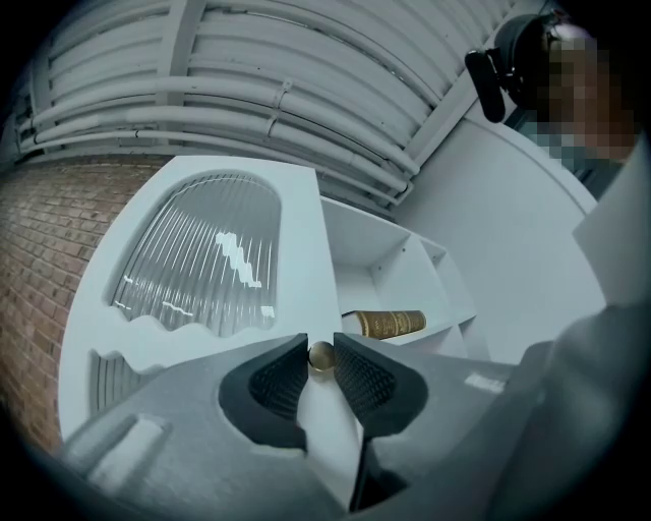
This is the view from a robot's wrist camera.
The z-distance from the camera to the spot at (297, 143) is 28.1 in.
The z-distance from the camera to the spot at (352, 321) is 8.3 in.
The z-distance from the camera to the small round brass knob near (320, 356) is 4.0 in.
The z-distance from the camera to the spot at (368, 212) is 46.2 in.
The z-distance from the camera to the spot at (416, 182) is 45.1 in.
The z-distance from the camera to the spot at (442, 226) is 36.4 in.
